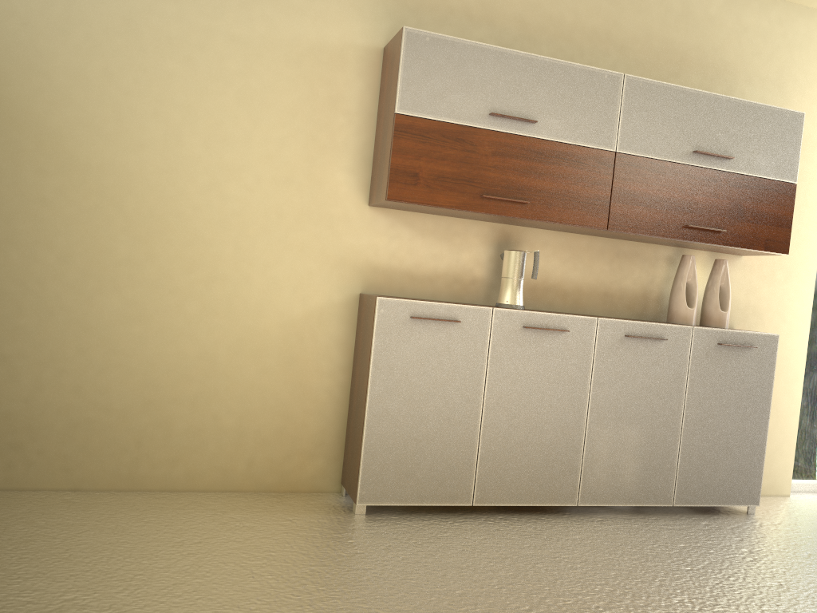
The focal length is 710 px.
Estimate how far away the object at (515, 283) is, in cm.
361.1
